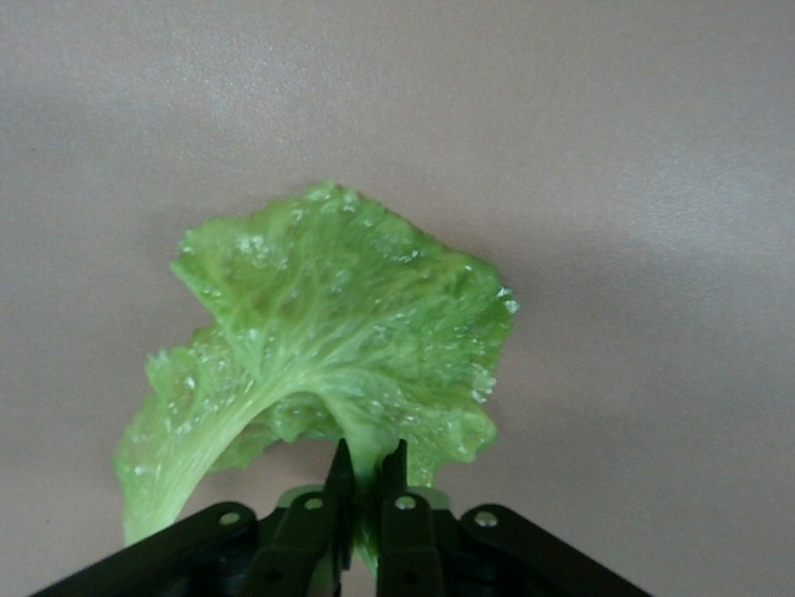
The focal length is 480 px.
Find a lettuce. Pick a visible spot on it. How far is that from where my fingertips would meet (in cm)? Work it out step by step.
Where the fingertips would meet: pixel (371, 486), depth ≈ 16.4 cm
Lettuce: pixel (357, 330), depth ≈ 13.4 cm
Forward = object depth - fingertip depth = 13.4 - 16.4 = -3.0 cm
Right of the fingertips ≈ -0.2 cm
Down from the fingertips ≈ -5.5 cm
Straight-line distance = sqrt(forward^2 + right^2 + down^2) = sqrt((-3.0)^2 + (-0.2)^2 + (-5.5)^2) = 6.3 cm
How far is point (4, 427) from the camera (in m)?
0.184
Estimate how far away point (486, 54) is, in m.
0.155
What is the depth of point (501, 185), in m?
0.165
